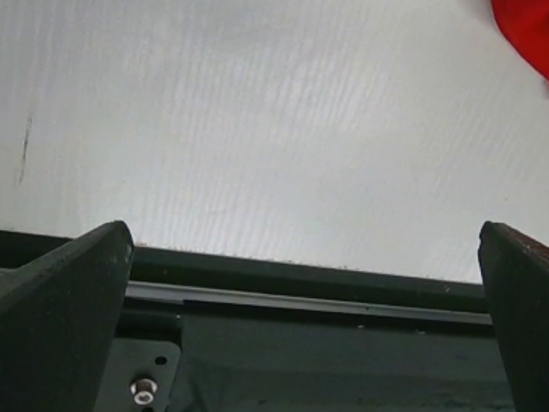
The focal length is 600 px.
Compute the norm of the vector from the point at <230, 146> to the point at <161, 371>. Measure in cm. 13.8
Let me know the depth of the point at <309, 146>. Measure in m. 0.267
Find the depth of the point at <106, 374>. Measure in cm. 32.5
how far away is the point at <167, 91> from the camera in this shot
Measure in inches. 9.5
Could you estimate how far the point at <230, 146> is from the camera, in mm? 261
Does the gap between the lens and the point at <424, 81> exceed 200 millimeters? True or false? True
